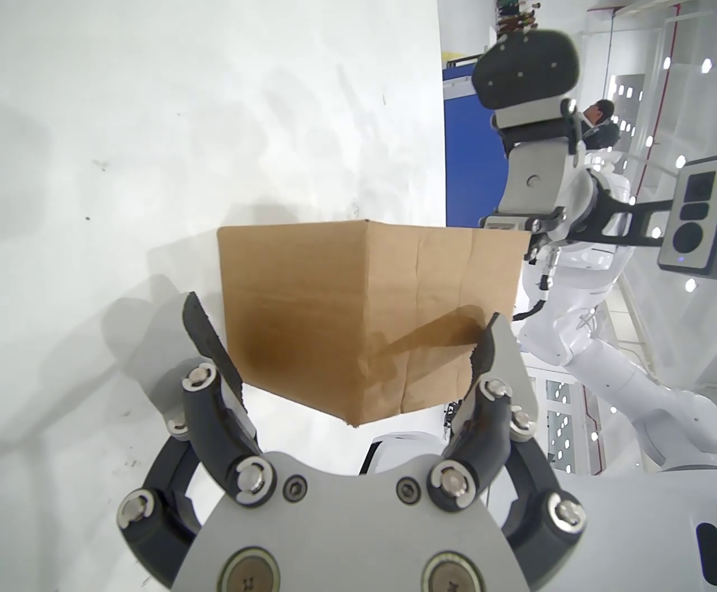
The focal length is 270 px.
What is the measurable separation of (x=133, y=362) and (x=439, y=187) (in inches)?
21.58

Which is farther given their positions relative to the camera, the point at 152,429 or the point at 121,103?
the point at 152,429

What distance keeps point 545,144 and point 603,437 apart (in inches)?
288.62

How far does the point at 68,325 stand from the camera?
0.085 m

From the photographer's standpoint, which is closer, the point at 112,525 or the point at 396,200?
the point at 112,525

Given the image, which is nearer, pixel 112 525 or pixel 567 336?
pixel 112 525

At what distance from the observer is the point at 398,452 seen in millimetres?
465

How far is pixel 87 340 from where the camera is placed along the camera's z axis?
0.090 metres

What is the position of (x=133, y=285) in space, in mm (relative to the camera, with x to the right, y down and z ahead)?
(-85, -7, 102)

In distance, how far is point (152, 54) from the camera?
94mm

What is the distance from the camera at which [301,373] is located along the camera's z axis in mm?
114

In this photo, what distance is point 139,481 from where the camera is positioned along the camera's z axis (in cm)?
11.0

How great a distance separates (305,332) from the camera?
4.20 inches

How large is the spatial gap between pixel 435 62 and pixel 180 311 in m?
0.544

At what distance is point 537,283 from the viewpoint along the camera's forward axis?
28.0 centimetres

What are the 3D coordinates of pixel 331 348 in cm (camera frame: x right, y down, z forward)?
(-0.7, 1.7, 10.2)

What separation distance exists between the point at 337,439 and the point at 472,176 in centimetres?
109.5

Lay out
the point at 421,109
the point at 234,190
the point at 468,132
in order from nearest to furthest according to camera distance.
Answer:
the point at 234,190 → the point at 421,109 → the point at 468,132

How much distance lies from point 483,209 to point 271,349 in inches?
47.19

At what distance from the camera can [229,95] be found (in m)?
0.126

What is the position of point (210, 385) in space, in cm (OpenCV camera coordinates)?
(-3.8, 2.3, 7.3)

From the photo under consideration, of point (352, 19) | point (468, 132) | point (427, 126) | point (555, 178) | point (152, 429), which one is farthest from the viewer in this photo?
point (468, 132)

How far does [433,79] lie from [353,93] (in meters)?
0.290
